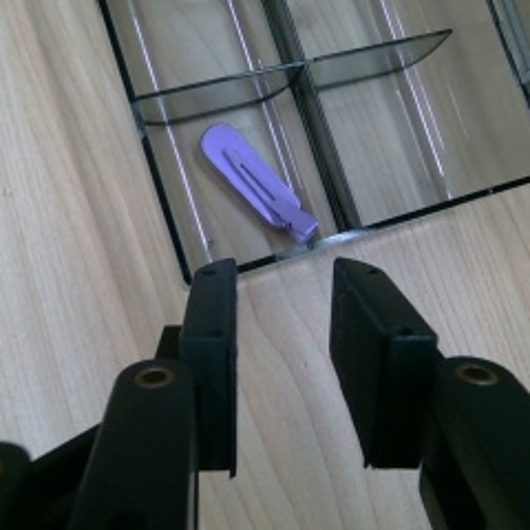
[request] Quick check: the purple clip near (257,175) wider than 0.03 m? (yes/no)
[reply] no
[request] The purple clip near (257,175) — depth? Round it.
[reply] 7 in from the camera.
